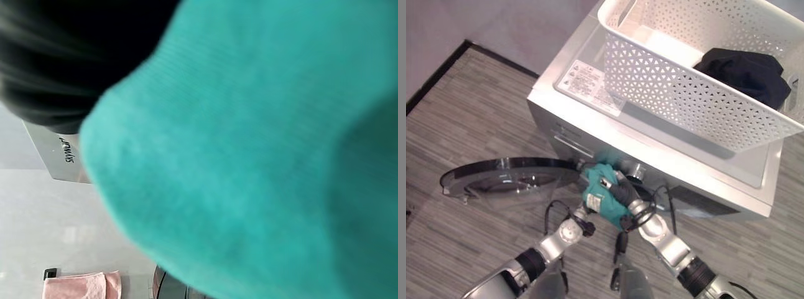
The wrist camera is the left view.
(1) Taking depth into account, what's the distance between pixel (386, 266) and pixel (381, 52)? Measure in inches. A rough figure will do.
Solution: Approx. 3 in
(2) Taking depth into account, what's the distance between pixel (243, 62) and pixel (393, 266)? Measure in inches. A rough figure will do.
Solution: Approx. 4 in
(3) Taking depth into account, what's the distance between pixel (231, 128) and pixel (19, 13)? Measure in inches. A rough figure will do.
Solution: Approx. 3 in
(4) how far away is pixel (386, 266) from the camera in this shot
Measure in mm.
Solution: Approx. 80 mm
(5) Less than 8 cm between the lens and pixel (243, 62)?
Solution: Yes
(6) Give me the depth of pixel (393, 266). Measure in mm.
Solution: Approx. 77 mm
